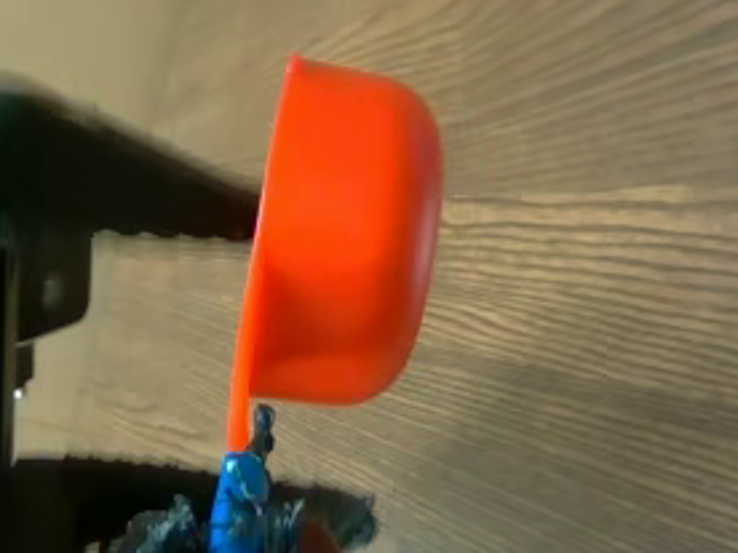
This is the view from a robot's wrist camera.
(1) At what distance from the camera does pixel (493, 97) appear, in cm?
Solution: ~42.5 cm
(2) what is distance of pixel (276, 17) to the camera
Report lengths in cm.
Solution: ~66.3 cm
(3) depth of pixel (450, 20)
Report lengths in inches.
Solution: ~18.5 in
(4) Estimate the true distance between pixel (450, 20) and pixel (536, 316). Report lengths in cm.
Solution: ~18.6 cm
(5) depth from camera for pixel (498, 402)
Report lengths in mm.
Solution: ~373 mm
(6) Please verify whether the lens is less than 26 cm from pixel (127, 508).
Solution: yes
